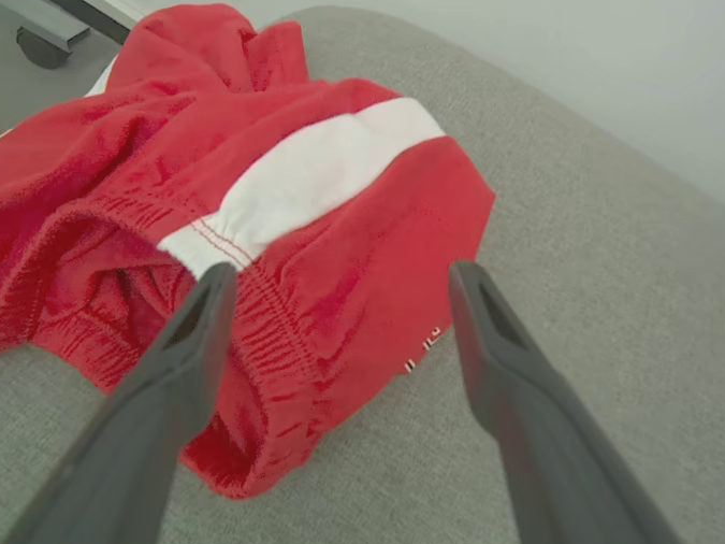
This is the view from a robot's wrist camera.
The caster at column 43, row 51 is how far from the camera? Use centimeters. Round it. Roughly 69 centimeters
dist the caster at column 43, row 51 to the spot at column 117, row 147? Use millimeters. Roughly 683 millimeters
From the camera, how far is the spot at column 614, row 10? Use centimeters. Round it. Roughly 42 centimeters
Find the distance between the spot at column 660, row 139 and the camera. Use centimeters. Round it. Roughly 47 centimeters
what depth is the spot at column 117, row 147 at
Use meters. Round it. Roughly 0.17 meters
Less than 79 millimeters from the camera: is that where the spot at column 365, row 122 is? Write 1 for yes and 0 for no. 0
